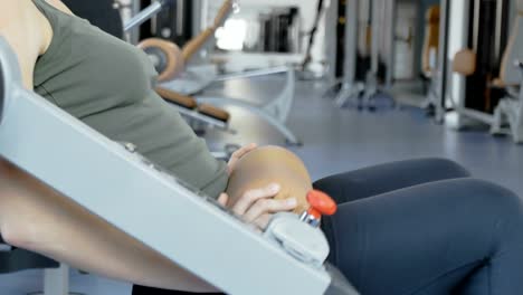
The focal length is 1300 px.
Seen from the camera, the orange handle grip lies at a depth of 2.20 m.
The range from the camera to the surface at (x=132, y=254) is 2.22 m.
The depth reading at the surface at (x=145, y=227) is 2.09 m.
